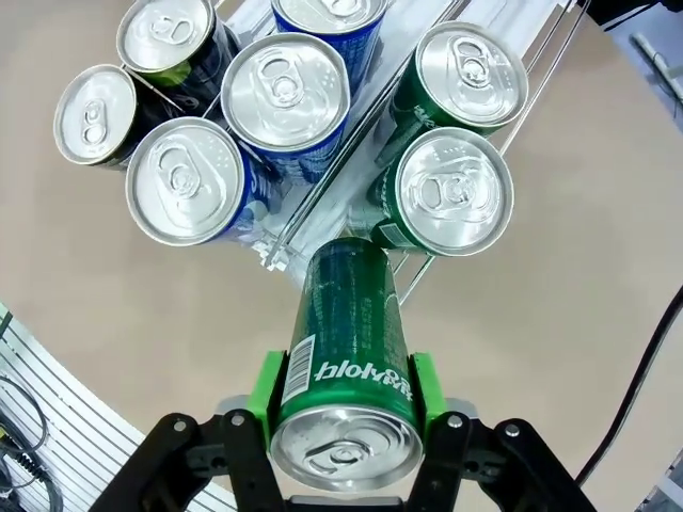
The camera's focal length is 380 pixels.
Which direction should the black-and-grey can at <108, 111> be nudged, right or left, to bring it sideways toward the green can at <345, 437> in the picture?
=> Right.
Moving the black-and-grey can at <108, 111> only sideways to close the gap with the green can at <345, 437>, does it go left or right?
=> Right.
